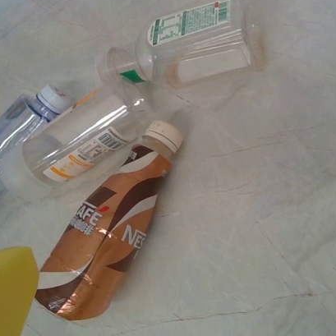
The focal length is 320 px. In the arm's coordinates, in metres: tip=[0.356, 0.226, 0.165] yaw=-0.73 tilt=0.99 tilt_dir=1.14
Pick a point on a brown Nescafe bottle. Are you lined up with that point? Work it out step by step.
Brown Nescafe bottle: pixel (108, 229)
Going straight down, the gripper lands at: (290, 284)
Error right in the picture ≈ -0.118 m
Error up in the picture ≈ 0.038 m
Picture right, in the arm's axes = (cos(yaw), sin(yaw)) = (cos(-0.73), sin(-0.73)) = (0.745, -0.667)
Picture up, in the arm's axes = (-sin(yaw), cos(yaw)) = (0.667, 0.745)
Move = error right * picture right + error up * picture up = -0.118 * (0.745, -0.667) + 0.038 * (0.667, 0.745) = (-0.063, 0.107) m
Target = tip + move = (0.356, 0.226) + (-0.063, 0.107) = (0.293, 0.333) m
Distance to move = sqrt((-0.063)^2 + 0.107^2) = 0.124 m
Lined up (within 0.02 m)? 0.124 >= 0.02, so no
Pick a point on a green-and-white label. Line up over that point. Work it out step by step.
Green-and-white label: pixel (190, 21)
Going straight down, the gripper lands at: (290, 284)
Error right in the picture ≈ -0.042 m
Error up in the picture ≈ 0.199 m
Picture right, in the arm's axes = (cos(yaw), sin(yaw)) = (cos(-0.73), sin(-0.73)) = (0.745, -0.667)
Picture up, in the arm's axes = (-sin(yaw), cos(yaw)) = (0.667, 0.745)
Move = error right * picture right + error up * picture up = -0.042 * (0.745, -0.667) + 0.199 * (0.667, 0.745) = (0.101, 0.176) m
Target = tip + move = (0.356, 0.226) + (0.101, 0.176) = (0.457, 0.402) m
Distance to move = sqrt(0.101^2 + 0.176^2) = 0.203 m
Lined up before the move (within 0.02 m)? 0.203 >= 0.02, so no
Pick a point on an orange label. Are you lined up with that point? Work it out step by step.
Orange label: pixel (73, 164)
Going straight down, the gripper lands at: (290, 284)
Error right in the picture ≈ -0.175 m
Error up in the picture ≈ 0.105 m
Picture right, in the arm's axes = (cos(yaw), sin(yaw)) = (cos(-0.73), sin(-0.73)) = (0.745, -0.667)
Picture up, in the arm's axes = (-sin(yaw), cos(yaw)) = (0.667, 0.745)
Move = error right * picture right + error up * picture up = -0.175 * (0.745, -0.667) + 0.105 * (0.667, 0.745) = (-0.060, 0.195) m
Target = tip + move = (0.356, 0.226) + (-0.060, 0.195) = (0.296, 0.421) m
Distance to move = sqrt((-0.060)^2 + 0.195^2) = 0.204 m
Lined up (within 0.02 m)? 0.204 >= 0.02, so no
